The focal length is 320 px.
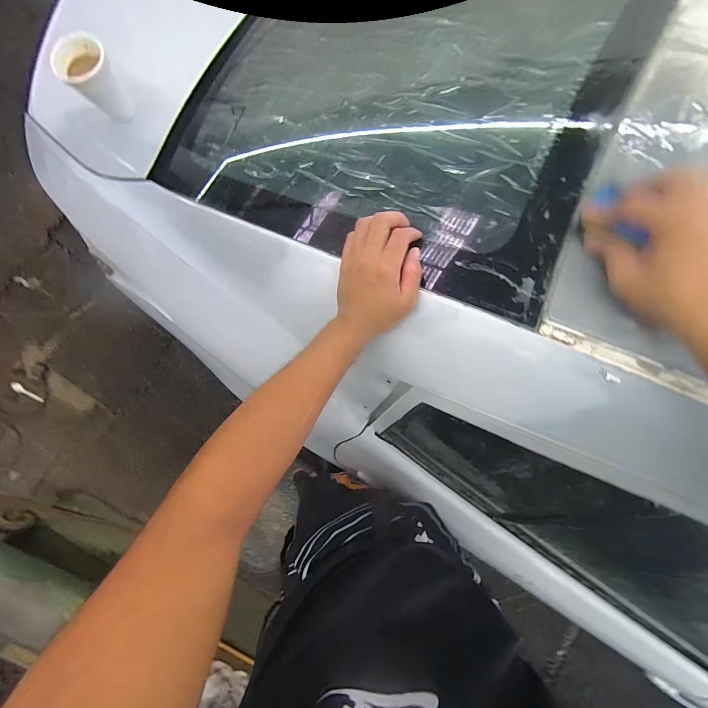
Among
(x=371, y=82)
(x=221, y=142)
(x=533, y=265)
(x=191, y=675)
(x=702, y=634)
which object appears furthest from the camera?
(x=702, y=634)

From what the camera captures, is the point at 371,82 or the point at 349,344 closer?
the point at 349,344

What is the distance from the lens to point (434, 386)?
434mm

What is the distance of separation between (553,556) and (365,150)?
772 millimetres

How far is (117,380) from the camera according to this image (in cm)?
152.0

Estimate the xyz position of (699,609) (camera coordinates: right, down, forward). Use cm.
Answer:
(73.5, 54.4, 68.9)

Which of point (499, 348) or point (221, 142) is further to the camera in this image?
point (221, 142)

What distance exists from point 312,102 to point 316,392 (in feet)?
1.445

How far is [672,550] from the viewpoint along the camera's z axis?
72.6cm

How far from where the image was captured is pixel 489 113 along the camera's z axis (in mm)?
404

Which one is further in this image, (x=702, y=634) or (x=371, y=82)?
(x=702, y=634)

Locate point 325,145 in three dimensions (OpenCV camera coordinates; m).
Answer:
(-0.041, -0.295, 0.459)

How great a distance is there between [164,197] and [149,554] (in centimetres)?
51.6

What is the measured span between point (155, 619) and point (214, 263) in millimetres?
477

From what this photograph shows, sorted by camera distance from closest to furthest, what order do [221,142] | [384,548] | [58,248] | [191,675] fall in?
[191,675] → [384,548] → [221,142] → [58,248]

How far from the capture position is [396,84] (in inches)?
17.59

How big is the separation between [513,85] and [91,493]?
1.948 m

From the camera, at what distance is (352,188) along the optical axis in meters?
0.431

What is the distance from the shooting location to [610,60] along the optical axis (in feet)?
1.247

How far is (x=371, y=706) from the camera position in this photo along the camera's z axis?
0.619 feet

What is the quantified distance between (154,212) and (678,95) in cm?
70.4

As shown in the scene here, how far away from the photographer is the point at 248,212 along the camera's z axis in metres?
0.486

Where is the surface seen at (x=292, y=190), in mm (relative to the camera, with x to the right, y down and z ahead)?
(-89, -235, 466)
